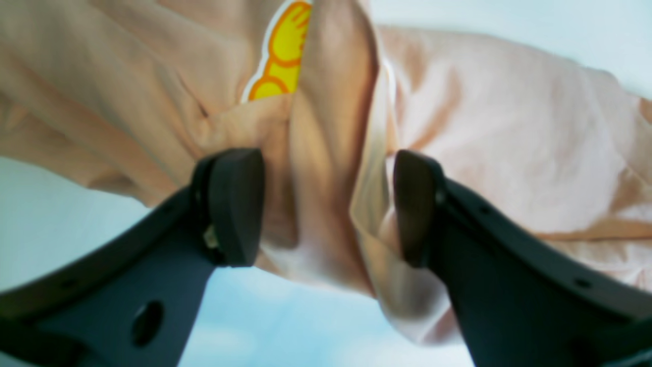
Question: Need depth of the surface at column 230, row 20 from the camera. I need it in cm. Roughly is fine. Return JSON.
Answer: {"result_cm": 17}

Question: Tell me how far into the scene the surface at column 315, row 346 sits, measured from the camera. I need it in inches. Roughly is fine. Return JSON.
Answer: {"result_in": 7}

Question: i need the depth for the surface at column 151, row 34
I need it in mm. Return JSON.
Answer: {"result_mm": 158}

